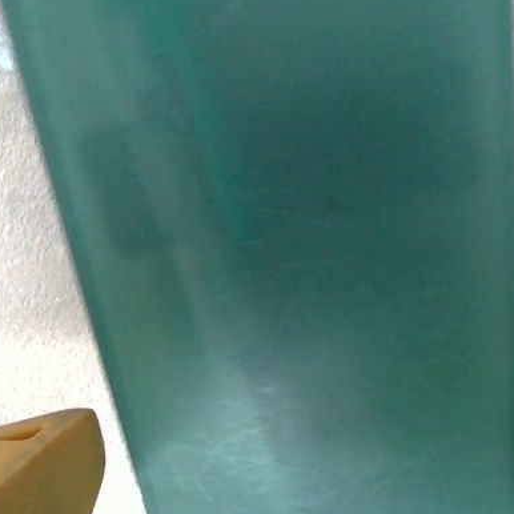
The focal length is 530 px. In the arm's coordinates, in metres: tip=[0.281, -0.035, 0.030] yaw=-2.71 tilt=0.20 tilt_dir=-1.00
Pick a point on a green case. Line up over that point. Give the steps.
Green case: pixel (297, 264)
Going straight down, the gripper lands at: (326, 379)
Gap right in the image ≈ -0.005 m
Gap up in the image ≈ 0.027 m
Image right, in the arm's axes = (cos(yaw), sin(yaw)) = (cos(-2.71), sin(-2.71)) = (-0.908, -0.418)
Image up, in the arm's axes = (-sin(yaw), cos(yaw)) = (0.418, -0.908)
Move = gap right × image right + gap up × image up = -0.005 × (-0.908, -0.418) + 0.027 × (0.418, -0.908) = (0.016, -0.022) m
Target = tip + move = (0.281, -0.035) + (0.016, -0.022) = (0.297, -0.057) m
Length of the move = √(0.016² + (-0.022)²) = 0.027 m
Lined up to begin with (within 0.02 m)? 0.027 ≥ 0.02, so no
